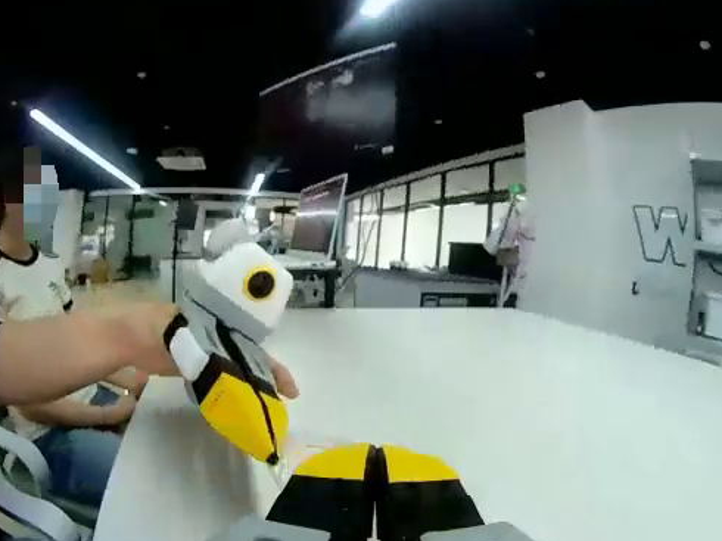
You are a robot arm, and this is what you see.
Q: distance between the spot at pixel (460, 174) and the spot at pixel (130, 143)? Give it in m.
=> Straight line: 5.123 m.
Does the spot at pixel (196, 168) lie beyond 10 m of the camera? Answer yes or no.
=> no
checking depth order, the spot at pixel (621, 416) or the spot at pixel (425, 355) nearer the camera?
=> I'd say the spot at pixel (621, 416).
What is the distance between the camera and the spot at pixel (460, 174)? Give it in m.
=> That's 4.235 m.
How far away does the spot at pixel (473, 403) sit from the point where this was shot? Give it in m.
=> Depth: 0.344 m.
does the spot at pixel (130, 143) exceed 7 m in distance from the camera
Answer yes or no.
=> no
